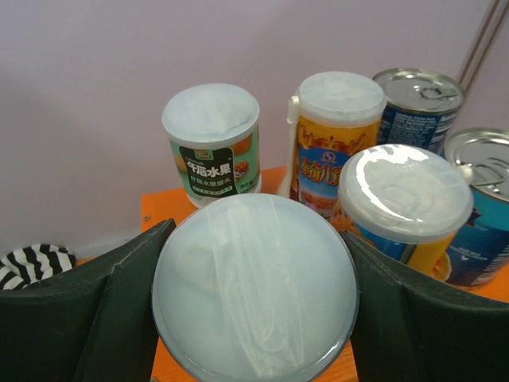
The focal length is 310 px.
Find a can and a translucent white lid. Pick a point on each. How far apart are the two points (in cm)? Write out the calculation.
Can: pixel (478, 252), depth: about 23.0 cm
Translucent white lid: pixel (255, 290), depth: about 10.6 cm
Difference in the image plane: about 16.6 cm
Depth difference = 23.0 - 10.6 = 12.4 cm
Distance = sqrt(difference in the image plane^2 + depth difference^2) = sqrt(16.6^2 + 12.4^2) = 20.7 cm
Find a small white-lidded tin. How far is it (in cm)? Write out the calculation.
Position in the image: (211, 118)
Edges: (174, 153), (257, 130)
Size in pixels = sqrt((257 - 174)^2 + (153 - 130)^2) = 86 px
Real size: about 6.1 cm
Distance = focal length * real size / size in pixels = 310 * 6.1 / 86 = 22.0 cm
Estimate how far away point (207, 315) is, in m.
0.103
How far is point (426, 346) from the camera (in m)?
0.068
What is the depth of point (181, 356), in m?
0.100
